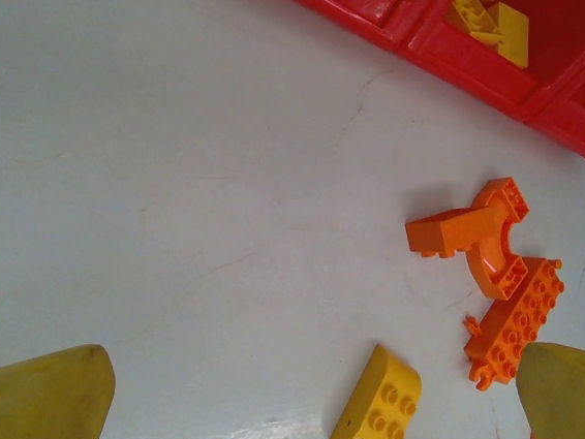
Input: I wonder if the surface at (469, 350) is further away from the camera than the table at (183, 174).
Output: Yes.
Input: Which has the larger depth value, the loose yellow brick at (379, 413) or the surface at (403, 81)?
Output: The surface at (403, 81).
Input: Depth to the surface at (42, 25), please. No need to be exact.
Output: 0.18 m.
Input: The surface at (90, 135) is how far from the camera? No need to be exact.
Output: 0.19 m.
